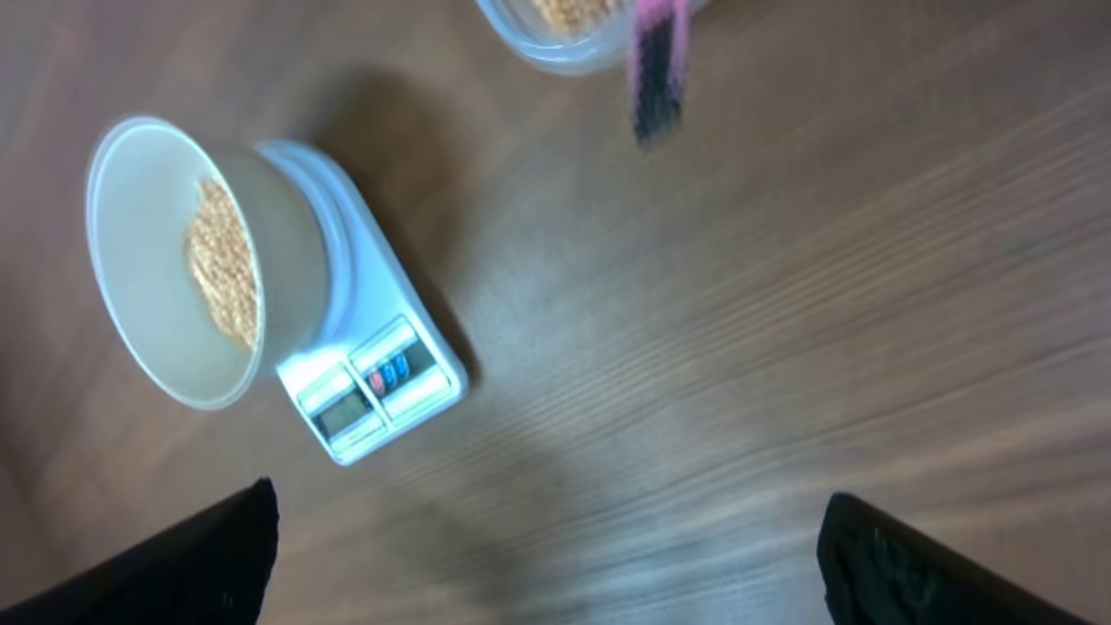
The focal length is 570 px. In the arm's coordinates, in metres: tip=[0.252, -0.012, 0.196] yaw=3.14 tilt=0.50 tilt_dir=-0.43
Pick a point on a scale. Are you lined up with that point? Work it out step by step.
Scale: pixel (375, 375)
Where the gripper would land: (742, 298)
Gap right in the picture ≈ -0.233 m
Gap up in the picture ≈ -0.074 m
Picture right, in the arm's axes = (cos(yaw), sin(yaw)) = (cos(3.14), sin(3.14)) = (-1.000, 0.002)
Picture up, in the arm's axes = (-sin(yaw), cos(yaw)) = (-0.002, -1.000)
Move = gap right × picture right + gap up × picture up = -0.233 × (-1.000, 0.002) + (-0.074) × (-0.002, -1.000) = (0.233, 0.074) m
Goal = tip + move = (0.252, -0.012) + (0.233, 0.074) = (0.485, 0.062) m
Length of the move = √(0.233² + 0.074²) = 0.244 m
Lined up (within 0.02 m)? 0.244 ≥ 0.02, so no
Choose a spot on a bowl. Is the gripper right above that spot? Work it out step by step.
Bowl: pixel (151, 164)
Where the gripper would land: (742, 298)
Gap right in the picture ≈ -0.345 m
Gap up in the picture ≈ 0.065 m
Picture right, in the arm's axes = (cos(yaw), sin(yaw)) = (cos(3.14), sin(3.14)) = (-1.000, 0.002)
Picture up, in the arm's axes = (-sin(yaw), cos(yaw)) = (-0.002, -1.000)
Move = gap right × picture right + gap up × picture up = -0.345 × (-1.000, 0.002) + 0.065 × (-0.002, -1.000) = (0.345, -0.066) m
Goal = tip + move = (0.252, -0.012) + (0.345, -0.066) = (0.597, -0.078) m
Length of the move = √(0.345² + (-0.066)²) = 0.351 m
Lined up (within 0.02 m)? 0.351 ≥ 0.02, so no
